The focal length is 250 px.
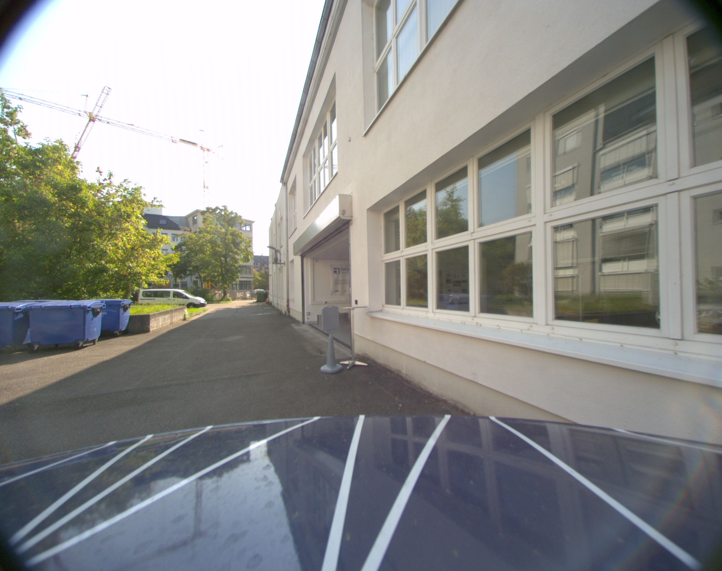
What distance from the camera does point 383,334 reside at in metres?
4.49

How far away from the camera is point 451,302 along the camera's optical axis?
7.07 m

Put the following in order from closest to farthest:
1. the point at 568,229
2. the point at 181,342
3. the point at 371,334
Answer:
the point at 568,229 < the point at 371,334 < the point at 181,342

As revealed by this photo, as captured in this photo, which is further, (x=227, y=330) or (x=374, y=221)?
(x=227, y=330)

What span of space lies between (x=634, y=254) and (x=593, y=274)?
0.97 m

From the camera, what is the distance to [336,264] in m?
12.3

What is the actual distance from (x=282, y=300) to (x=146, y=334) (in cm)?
874

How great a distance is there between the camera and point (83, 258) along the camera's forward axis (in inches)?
434

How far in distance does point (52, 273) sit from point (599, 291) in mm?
20356

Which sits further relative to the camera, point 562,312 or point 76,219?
point 76,219

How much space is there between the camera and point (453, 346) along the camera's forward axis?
123 inches

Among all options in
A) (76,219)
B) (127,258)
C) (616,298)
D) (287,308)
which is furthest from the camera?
(287,308)

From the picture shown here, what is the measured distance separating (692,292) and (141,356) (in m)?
9.96

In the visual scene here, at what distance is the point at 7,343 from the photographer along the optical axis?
21.3ft

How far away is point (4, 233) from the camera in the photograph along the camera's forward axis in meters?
9.21

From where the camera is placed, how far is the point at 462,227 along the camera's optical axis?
214 inches

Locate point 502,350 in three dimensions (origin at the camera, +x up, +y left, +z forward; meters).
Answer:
(-0.65, -1.45, 2.64)

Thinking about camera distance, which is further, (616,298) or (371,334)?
(616,298)

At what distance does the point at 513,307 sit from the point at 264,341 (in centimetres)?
790

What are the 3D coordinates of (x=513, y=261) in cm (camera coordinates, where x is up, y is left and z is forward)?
(80, -454, 763)

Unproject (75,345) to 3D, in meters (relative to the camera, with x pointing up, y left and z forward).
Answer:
(-1.58, 7.88, 6.97)

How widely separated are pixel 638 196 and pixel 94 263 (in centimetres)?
1797

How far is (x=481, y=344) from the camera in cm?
290
